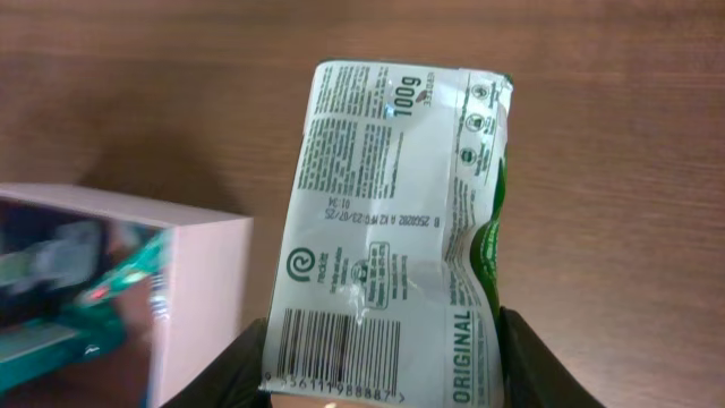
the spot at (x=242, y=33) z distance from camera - 12.1in
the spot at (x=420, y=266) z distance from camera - 3.0in
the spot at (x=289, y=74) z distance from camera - 11.8in
